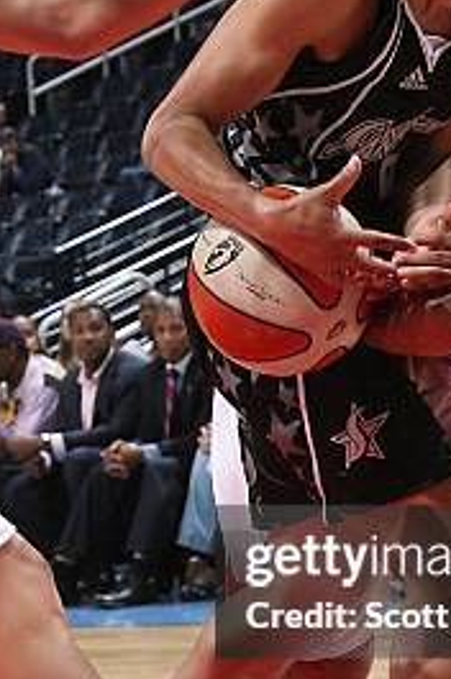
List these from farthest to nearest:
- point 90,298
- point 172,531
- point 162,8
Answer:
point 90,298 > point 172,531 > point 162,8

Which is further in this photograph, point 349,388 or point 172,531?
point 172,531

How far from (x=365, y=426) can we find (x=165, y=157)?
505mm

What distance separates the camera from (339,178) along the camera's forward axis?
11.0ft

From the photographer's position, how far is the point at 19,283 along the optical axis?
15506mm

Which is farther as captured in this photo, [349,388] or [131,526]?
[131,526]

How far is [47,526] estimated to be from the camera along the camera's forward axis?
11.4 metres

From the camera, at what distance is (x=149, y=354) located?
11.5m

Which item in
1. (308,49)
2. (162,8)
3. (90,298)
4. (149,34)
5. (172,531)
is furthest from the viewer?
(149,34)

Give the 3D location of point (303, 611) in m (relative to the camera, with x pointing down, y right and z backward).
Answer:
(0.42, 0.12, -3.89)

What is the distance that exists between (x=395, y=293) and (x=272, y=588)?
616 mm

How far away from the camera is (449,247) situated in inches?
138

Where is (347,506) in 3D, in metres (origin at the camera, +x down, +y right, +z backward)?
(0.25, 0.19, -3.81)

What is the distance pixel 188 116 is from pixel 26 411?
8.38m

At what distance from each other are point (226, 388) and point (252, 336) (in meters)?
0.33

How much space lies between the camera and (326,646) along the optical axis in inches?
156

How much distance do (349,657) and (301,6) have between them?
111 cm

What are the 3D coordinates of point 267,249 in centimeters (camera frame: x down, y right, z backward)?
(-13, 6, -353)

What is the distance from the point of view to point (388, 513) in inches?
150

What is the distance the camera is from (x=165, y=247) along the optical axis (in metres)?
15.7

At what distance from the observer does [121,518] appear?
437 inches

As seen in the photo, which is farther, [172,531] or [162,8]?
[172,531]

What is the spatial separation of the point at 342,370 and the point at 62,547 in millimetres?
7528
